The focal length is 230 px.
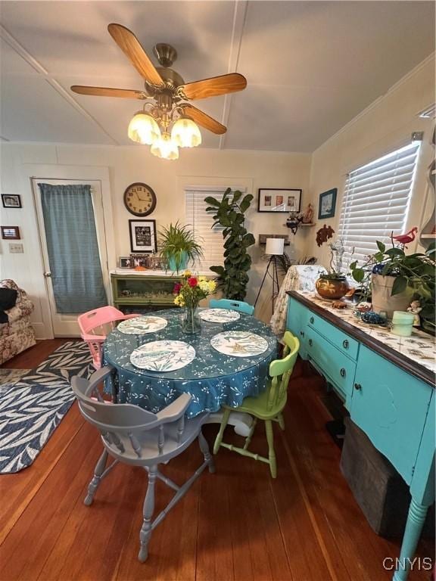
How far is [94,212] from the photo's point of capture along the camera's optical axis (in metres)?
2.98

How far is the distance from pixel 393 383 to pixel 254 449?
3.51 feet

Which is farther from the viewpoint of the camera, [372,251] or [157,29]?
[372,251]

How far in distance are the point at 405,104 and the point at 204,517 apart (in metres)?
2.82

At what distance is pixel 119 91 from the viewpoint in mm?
1279

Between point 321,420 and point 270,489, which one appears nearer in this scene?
point 270,489

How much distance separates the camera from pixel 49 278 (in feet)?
10.3

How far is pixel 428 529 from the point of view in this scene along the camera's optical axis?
112 cm

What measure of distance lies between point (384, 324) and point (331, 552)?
45.2 inches

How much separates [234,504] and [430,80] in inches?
107

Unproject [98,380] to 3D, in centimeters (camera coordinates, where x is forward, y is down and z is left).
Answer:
(120, 48, 64)

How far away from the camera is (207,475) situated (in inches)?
55.5

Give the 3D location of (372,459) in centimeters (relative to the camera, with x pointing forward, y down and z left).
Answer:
(117, 88, -80)

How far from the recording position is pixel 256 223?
3.11 meters

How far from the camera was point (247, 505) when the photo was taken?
1257 millimetres

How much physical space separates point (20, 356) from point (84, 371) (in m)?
0.99

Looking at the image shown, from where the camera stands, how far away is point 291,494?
132 cm

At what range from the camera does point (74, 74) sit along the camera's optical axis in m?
1.56

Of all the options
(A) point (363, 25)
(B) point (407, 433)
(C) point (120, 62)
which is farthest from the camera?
(C) point (120, 62)

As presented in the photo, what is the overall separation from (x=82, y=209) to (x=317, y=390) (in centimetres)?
352

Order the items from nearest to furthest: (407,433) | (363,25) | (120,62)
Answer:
1. (407,433)
2. (363,25)
3. (120,62)

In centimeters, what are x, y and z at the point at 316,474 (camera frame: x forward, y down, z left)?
(143, 117, -63)

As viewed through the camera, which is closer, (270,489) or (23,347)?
(270,489)
